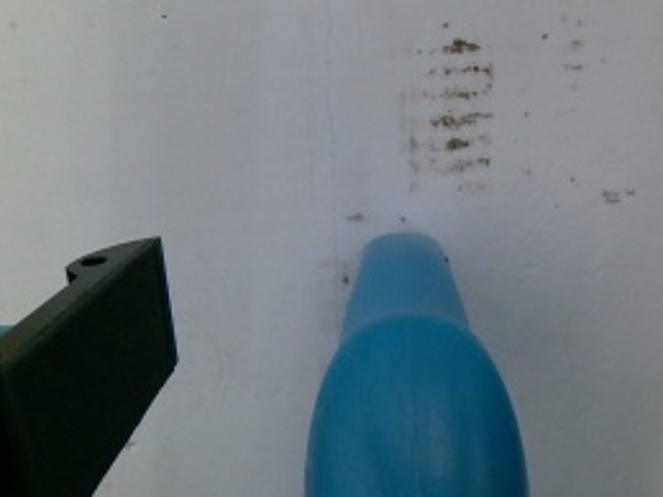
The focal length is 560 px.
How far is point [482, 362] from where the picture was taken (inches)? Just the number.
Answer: 5.0
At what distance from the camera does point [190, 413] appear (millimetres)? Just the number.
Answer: 301
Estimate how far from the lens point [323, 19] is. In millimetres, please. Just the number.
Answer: 256
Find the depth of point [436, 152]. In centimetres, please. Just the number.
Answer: 26.3
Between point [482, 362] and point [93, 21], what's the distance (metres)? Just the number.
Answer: 0.241
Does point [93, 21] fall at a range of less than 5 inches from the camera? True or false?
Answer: false
